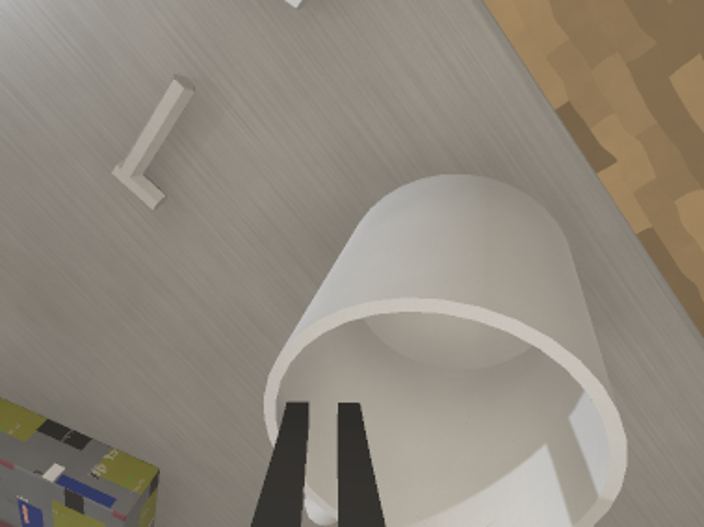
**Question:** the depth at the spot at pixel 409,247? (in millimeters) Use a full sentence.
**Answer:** From where the picture was taken, the spot at pixel 409,247 is about 114 mm away.

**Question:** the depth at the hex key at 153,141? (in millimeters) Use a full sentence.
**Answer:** From where the picture was taken, the hex key at 153,141 is about 173 mm away.

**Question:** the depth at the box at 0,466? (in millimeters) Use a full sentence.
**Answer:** From where the picture was taken, the box at 0,466 is about 253 mm away.

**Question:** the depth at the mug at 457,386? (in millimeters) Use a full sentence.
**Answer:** From where the picture was taken, the mug at 457,386 is about 180 mm away.

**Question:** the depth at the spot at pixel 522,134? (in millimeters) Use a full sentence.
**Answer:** From where the picture was taken, the spot at pixel 522,134 is about 151 mm away.

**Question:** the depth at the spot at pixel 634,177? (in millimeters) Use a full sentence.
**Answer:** From where the picture was taken, the spot at pixel 634,177 is about 748 mm away.

